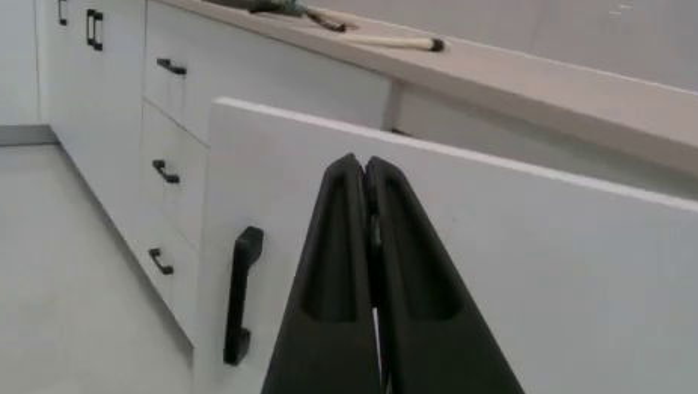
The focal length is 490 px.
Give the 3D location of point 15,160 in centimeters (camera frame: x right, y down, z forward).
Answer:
(-140.3, -15.2, 204.3)

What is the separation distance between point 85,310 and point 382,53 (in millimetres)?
1074

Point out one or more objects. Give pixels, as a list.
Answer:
- door [573, 308]

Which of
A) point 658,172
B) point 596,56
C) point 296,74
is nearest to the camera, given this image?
point 658,172

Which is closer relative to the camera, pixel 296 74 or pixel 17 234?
pixel 296 74

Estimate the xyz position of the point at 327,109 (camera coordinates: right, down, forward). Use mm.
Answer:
(-27, -114, 651)

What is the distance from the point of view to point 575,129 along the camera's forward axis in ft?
1.286

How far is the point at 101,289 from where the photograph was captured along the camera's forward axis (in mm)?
1328

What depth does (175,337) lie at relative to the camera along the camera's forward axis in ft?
3.888

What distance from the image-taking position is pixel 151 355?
3.666 feet

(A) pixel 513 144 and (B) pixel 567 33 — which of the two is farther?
(B) pixel 567 33

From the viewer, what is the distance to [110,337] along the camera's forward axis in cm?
115.9

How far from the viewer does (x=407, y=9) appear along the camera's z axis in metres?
1.371

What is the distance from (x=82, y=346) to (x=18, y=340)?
145 millimetres

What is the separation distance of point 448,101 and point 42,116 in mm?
2132

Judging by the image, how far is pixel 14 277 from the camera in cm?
132.4

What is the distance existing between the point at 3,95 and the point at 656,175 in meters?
2.317

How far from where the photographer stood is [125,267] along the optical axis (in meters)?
1.438
